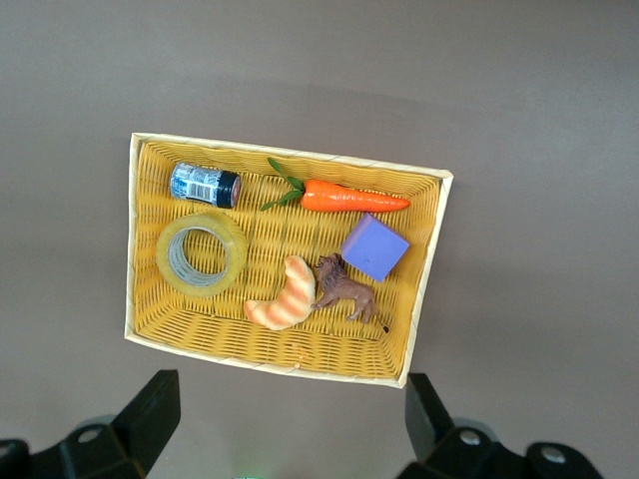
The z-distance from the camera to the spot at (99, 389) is 0.610 meters.
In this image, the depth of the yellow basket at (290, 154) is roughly 0.457 meters.
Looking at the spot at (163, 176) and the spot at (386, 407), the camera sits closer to the spot at (163, 176).
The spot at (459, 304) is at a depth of 0.558 meters.
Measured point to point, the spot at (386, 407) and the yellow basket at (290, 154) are 0.413 meters apart.
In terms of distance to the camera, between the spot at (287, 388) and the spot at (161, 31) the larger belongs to the spot at (287, 388).
